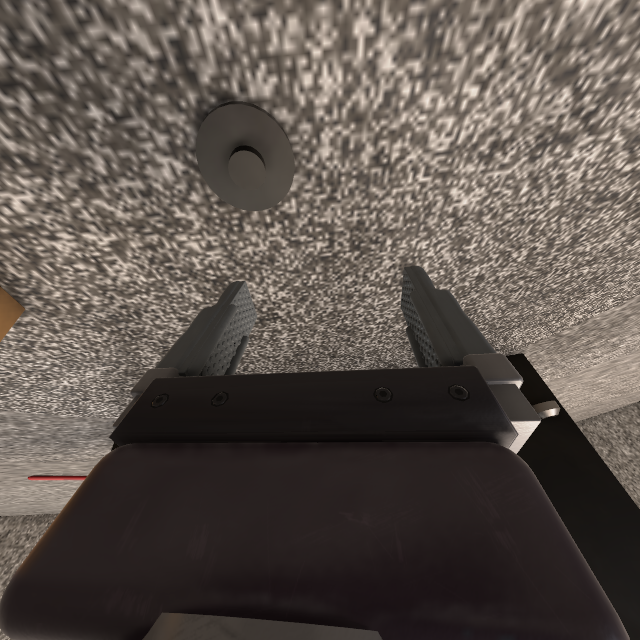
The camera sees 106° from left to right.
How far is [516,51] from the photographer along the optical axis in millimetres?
158

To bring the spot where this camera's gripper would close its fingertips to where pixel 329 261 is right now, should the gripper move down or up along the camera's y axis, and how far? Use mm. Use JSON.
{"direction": "up", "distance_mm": 50}

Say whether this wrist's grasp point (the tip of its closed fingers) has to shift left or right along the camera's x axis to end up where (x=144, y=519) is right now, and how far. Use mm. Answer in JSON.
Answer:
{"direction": "left", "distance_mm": 35}

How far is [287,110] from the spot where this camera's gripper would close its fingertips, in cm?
12.9

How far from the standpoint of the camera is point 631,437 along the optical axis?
1.624 metres

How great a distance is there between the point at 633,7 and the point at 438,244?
0.177m

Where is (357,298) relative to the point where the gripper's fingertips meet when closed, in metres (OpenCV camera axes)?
(0.049, -0.013, 0.179)

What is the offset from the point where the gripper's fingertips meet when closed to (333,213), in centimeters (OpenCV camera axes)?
(1.0, -8.4, 7.5)

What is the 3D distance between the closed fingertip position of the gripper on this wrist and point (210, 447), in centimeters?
11.1

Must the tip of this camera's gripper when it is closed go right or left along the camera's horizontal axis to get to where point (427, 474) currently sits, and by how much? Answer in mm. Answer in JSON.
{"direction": "right", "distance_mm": 17}

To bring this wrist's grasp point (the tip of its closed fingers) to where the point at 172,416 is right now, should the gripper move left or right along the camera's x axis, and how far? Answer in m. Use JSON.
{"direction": "left", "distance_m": 0.041}

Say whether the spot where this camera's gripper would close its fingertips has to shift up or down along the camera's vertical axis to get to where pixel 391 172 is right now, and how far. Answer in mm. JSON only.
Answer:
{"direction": "up", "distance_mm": 110}

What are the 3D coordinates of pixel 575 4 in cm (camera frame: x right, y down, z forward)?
(15.4, -19.0, 14.5)

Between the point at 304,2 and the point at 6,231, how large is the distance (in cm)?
27.7

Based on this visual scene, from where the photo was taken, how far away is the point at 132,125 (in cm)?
15.9

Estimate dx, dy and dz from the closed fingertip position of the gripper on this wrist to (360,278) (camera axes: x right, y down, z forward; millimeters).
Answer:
(48, -35, 149)

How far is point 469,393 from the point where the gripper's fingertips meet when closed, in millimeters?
106

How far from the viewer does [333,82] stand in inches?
6.17

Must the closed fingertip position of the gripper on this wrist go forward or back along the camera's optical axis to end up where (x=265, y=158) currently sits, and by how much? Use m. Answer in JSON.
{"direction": "forward", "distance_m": 0.025}

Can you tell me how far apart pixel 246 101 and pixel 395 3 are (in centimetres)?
9.9
